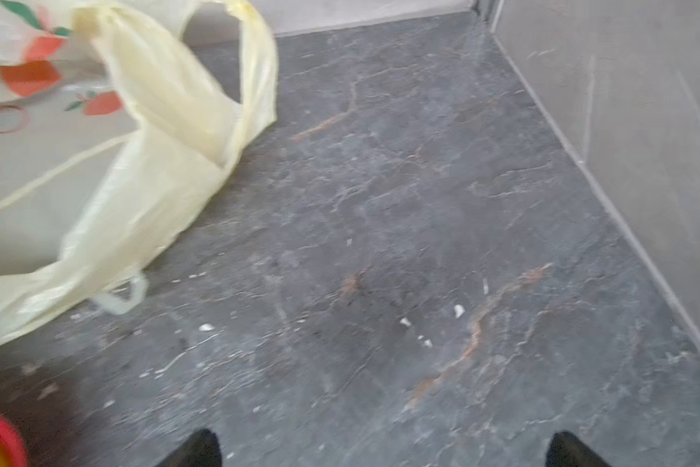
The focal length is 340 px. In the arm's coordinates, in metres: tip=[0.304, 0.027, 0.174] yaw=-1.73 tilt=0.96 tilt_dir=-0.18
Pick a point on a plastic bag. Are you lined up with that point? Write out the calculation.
Plastic bag: pixel (87, 139)
Going straight down, the gripper lands at: (375, 445)
Error right in the image ≈ -0.300 m
Error up in the image ≈ 0.263 m
Image right, in the arm's axes = (cos(yaw), sin(yaw)) = (cos(-1.73), sin(-1.73)) = (-0.159, -0.987)
Image up, in the arm's axes = (-sin(yaw), cos(yaw)) = (0.987, -0.159)
Move = error right × image right + error up × image up = -0.300 × (-0.159, -0.987) + 0.263 × (0.987, -0.159) = (0.307, 0.254) m
Target = tip + move = (0.304, 0.027) + (0.307, 0.254) = (0.611, 0.281) m
Length of the move = √(0.307² + 0.254²) = 0.398 m
Lined up (within 0.02 m)? 0.398 ≥ 0.02, so no
